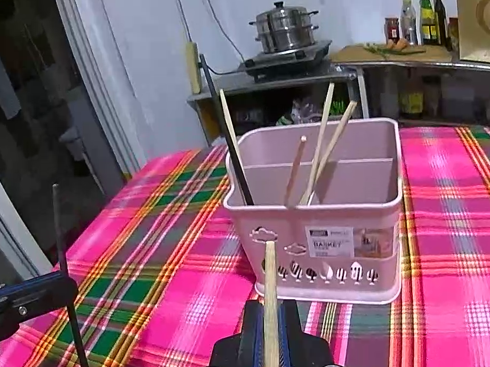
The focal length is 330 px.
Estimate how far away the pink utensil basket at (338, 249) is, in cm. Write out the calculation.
True span ≈ 13.9 cm
Edge pixels: (226, 208), (401, 211)
Span in pixels = sqrt((401 - 226)^2 + (211 - 208)^2) = 175 px
Depth = focal length * true span / span in pixels = 330 * 13.9 / 175 = 26.2 cm
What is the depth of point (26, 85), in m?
2.091
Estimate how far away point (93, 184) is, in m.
2.552
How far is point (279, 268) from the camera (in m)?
0.307
